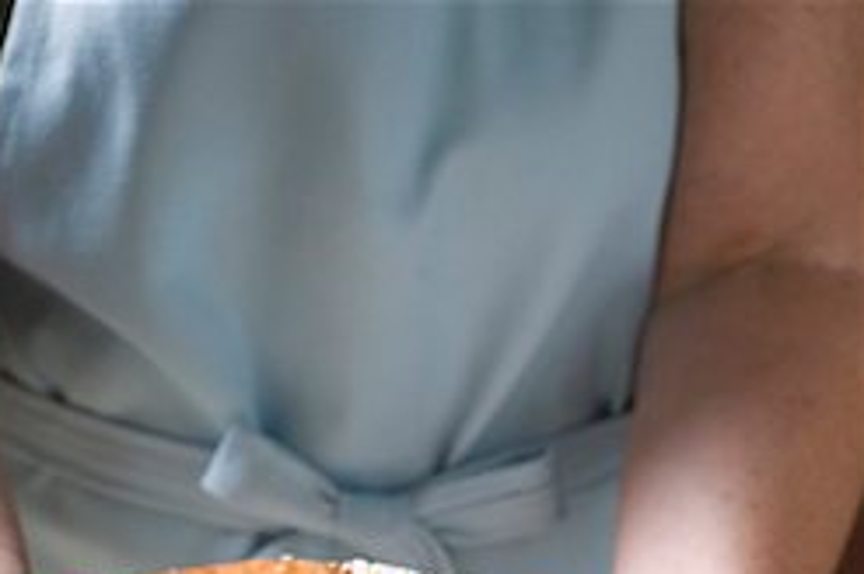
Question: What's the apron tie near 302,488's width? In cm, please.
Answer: Approx. 3 centimetres

